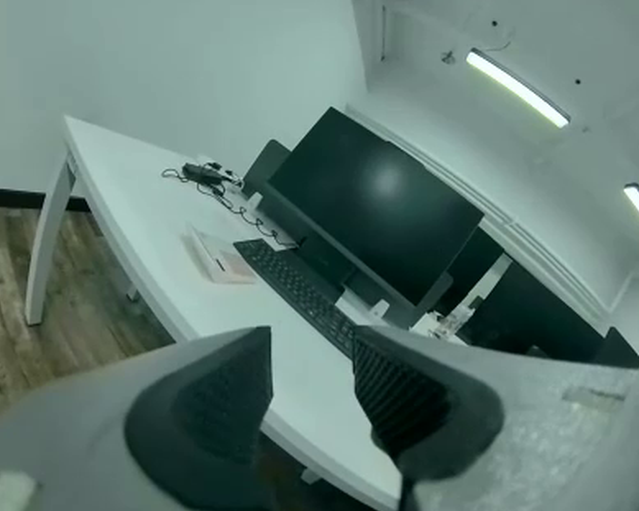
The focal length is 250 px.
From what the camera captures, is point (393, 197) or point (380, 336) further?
point (393, 197)

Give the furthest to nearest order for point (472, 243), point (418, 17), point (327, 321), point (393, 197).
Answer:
1. point (418, 17)
2. point (472, 243)
3. point (393, 197)
4. point (327, 321)

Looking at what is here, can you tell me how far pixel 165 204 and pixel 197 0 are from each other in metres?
1.228

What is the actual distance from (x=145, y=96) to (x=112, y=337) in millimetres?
1175

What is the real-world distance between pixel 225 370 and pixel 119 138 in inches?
28.65

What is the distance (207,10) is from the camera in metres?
0.830

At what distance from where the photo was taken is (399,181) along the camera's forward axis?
0.605 metres

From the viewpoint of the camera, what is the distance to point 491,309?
3.000 ft

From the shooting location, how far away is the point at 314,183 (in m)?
0.646

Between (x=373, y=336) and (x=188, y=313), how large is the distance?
278mm

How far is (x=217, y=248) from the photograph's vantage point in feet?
1.428

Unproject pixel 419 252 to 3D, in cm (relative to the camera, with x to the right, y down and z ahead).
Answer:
(24.8, -0.3, 59.9)

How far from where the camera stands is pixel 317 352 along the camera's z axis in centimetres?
43.4

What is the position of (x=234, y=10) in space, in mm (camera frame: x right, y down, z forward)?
(-491, -1371, 935)

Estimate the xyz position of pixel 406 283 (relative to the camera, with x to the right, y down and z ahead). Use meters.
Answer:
(0.213, 0.073, 0.605)

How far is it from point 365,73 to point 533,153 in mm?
2499

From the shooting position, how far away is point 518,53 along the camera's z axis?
1.572m

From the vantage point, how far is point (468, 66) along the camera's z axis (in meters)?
2.231

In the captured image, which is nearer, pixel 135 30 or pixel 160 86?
pixel 135 30

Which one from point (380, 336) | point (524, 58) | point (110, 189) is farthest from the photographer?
point (524, 58)

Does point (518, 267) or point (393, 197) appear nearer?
point (393, 197)

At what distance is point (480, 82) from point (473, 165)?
1083 millimetres

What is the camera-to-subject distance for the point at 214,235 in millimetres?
507
